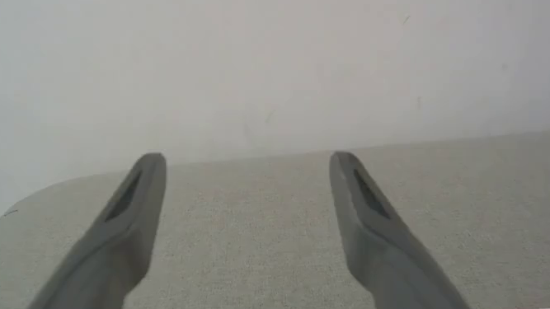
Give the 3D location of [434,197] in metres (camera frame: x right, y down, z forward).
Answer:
(0.141, 0.038, 0.375)

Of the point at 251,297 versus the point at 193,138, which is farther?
the point at 193,138

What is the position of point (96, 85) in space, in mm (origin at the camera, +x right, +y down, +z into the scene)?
(-265, -101, 581)

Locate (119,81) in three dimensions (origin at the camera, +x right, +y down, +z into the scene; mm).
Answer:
(-229, -107, 580)

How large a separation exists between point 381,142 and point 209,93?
28.2 cm

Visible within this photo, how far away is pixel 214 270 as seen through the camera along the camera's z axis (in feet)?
1.048

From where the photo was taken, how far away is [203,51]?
22.21 inches

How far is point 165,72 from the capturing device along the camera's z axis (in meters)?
0.577

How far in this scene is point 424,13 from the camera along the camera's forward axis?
0.553 meters

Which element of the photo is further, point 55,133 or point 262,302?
point 55,133

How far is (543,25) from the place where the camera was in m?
0.574

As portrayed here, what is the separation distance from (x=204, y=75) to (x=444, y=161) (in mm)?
341

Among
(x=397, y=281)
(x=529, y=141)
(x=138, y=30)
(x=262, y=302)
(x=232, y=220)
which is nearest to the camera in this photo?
(x=397, y=281)

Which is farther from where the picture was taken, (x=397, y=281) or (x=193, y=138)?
(x=193, y=138)

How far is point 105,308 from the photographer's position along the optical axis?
71 mm

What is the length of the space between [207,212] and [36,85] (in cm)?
37.5

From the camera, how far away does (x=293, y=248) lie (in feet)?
1.088

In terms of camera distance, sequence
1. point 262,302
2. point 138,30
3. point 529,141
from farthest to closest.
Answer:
point 138,30 > point 529,141 > point 262,302

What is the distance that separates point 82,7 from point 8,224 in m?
0.289

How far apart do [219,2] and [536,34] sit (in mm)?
460

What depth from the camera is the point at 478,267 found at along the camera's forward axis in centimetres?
29.6

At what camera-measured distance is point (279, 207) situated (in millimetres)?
384

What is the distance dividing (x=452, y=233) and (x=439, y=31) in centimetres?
35.1
